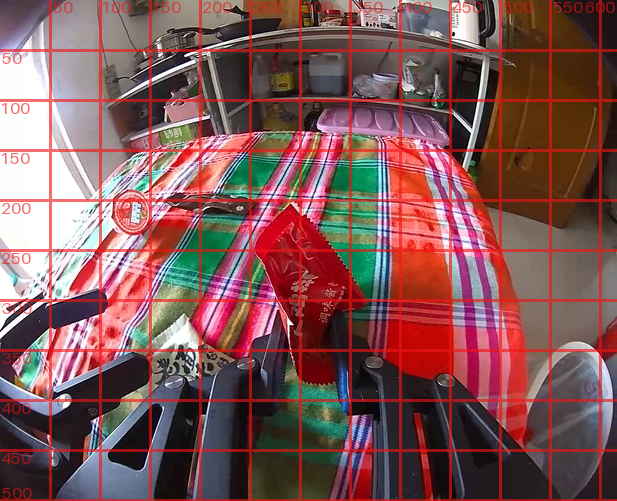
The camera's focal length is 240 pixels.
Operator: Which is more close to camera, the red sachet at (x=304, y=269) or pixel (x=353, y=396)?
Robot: pixel (x=353, y=396)
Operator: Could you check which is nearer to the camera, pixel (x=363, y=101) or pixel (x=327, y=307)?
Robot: pixel (x=327, y=307)
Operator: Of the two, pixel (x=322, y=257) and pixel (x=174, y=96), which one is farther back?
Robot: pixel (x=174, y=96)
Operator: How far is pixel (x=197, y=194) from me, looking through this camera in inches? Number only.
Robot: 9
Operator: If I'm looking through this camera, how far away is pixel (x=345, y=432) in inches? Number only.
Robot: 4
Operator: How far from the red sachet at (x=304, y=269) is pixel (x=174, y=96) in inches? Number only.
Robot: 45
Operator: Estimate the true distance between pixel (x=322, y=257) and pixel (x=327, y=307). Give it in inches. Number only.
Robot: 1
